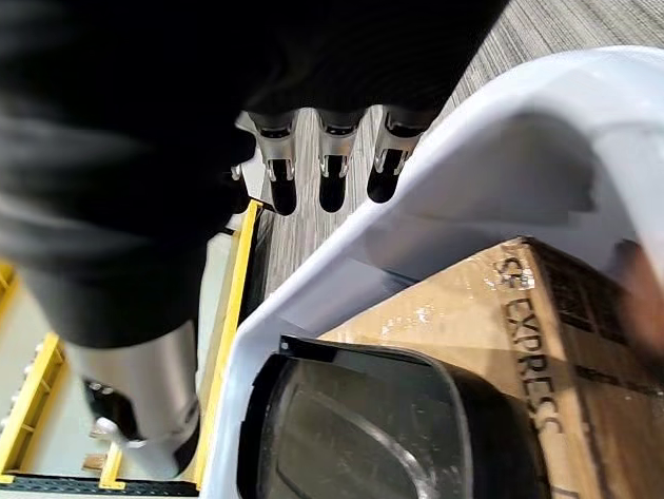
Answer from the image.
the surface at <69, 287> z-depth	5 cm
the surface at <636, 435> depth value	10 cm
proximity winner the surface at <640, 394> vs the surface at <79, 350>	the surface at <79, 350>
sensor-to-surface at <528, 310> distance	11 cm
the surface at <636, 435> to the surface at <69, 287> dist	15 cm
